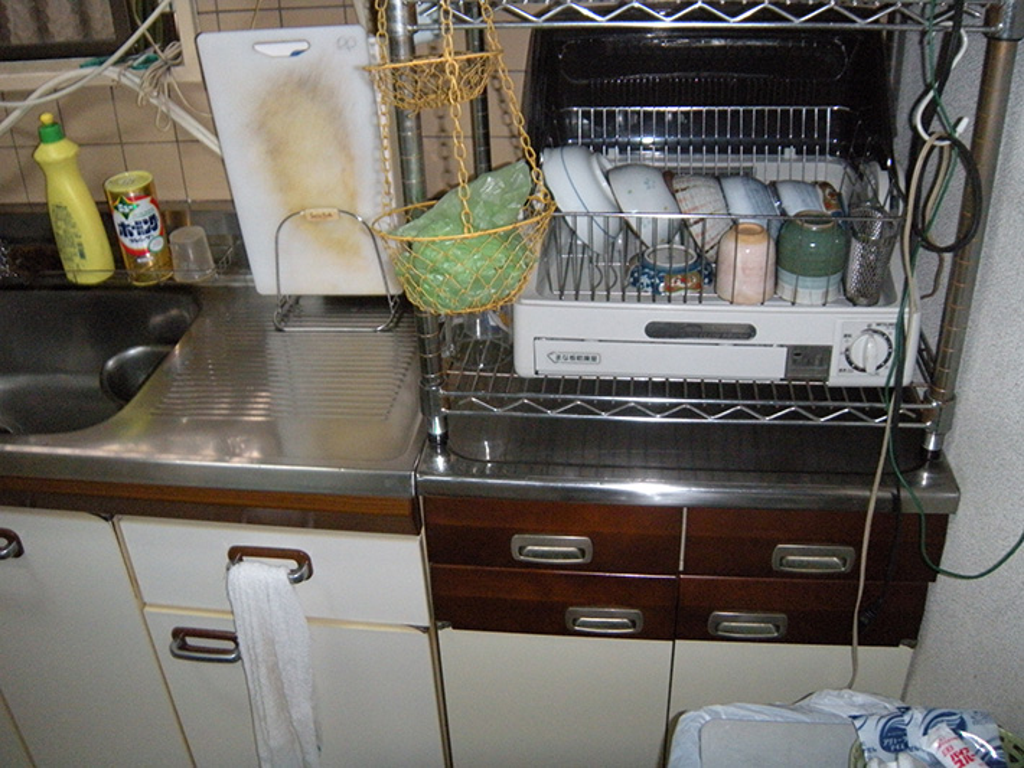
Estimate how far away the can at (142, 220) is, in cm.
162.4
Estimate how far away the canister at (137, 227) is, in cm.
162.4
